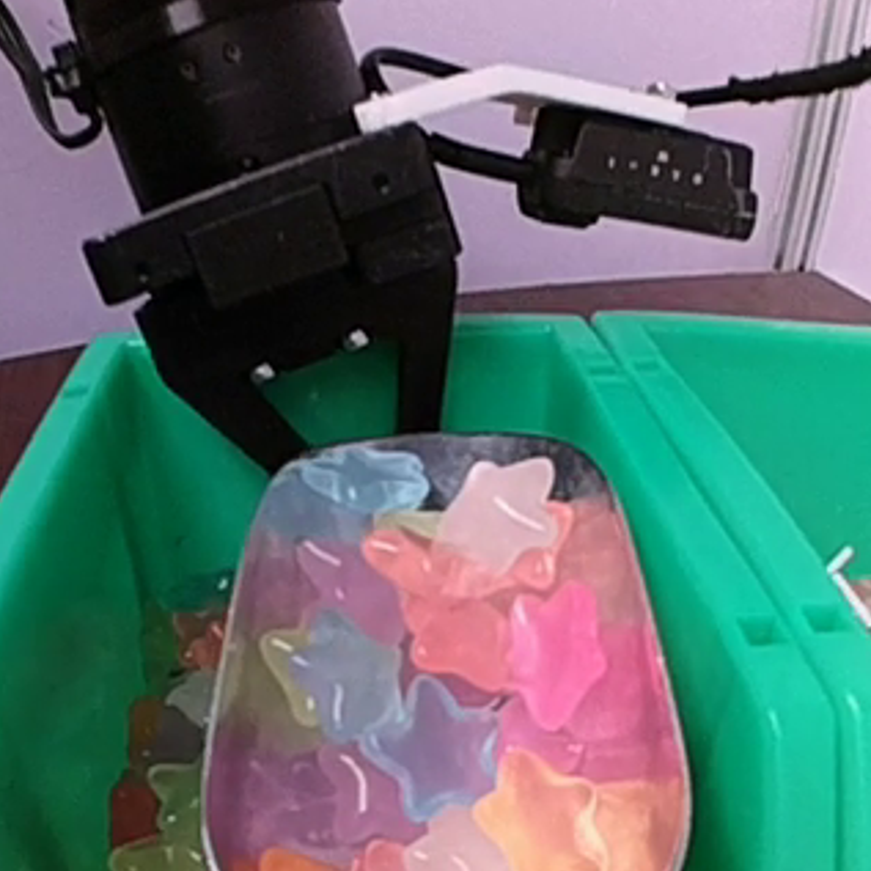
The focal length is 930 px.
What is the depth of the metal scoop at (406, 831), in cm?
10.6
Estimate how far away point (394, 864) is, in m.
0.10
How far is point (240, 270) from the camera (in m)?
0.16
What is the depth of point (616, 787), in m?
0.11
